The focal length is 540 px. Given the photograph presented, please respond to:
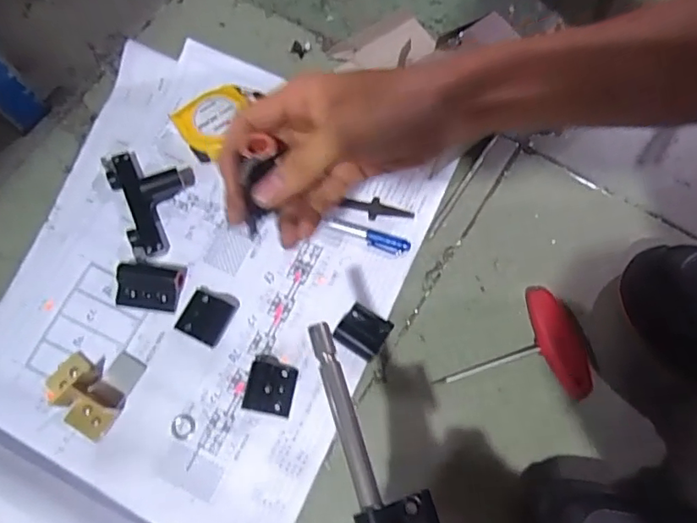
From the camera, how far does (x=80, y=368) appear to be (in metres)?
0.45

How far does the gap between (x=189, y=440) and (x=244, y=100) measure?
30.6 centimetres

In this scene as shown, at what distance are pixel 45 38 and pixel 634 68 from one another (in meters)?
0.54

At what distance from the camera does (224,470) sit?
42.7 cm

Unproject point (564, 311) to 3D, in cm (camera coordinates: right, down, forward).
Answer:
(18.8, 4.4, 47.0)

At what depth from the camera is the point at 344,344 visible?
1.479ft

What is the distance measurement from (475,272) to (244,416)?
0.24 m

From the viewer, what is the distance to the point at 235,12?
57.1 cm

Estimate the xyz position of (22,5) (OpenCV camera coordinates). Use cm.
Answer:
(-33.6, -26.4, 55.8)

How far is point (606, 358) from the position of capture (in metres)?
0.46

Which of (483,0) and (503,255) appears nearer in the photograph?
(503,255)

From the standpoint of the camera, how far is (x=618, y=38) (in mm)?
304

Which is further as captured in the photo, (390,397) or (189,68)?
(189,68)

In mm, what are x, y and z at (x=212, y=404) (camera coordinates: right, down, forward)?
(-111, 118, 444)

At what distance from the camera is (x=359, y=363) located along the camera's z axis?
45.1cm

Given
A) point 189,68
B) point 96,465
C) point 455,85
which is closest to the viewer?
point 455,85

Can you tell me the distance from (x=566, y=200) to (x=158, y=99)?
0.41 m

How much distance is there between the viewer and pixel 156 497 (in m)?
0.41

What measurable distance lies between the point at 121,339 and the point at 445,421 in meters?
0.28

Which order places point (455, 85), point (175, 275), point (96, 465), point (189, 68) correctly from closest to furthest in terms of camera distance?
point (455, 85), point (96, 465), point (175, 275), point (189, 68)

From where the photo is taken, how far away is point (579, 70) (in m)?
0.31

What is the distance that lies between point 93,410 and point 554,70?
16.22 inches

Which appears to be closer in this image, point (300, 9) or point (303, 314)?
point (303, 314)
